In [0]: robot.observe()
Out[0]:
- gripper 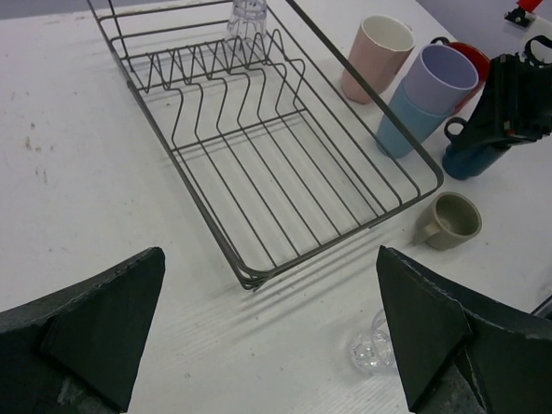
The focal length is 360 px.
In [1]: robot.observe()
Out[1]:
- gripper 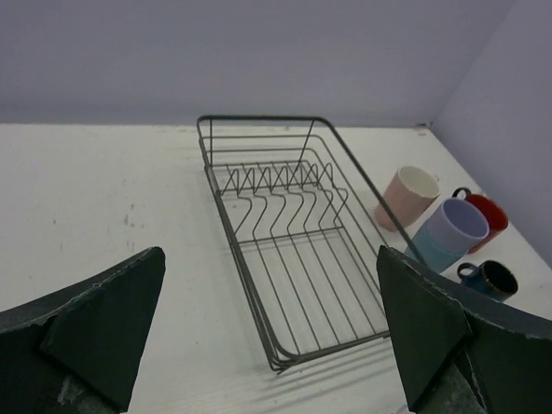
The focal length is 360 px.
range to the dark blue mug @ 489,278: 23 in
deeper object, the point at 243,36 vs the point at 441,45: The point at 441,45
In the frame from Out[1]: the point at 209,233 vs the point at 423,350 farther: The point at 209,233
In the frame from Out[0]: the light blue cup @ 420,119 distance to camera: 18 in
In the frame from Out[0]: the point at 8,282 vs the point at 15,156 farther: The point at 15,156
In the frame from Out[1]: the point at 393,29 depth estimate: 31 in
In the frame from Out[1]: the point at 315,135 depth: 30 in
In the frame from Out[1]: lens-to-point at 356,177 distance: 30 in
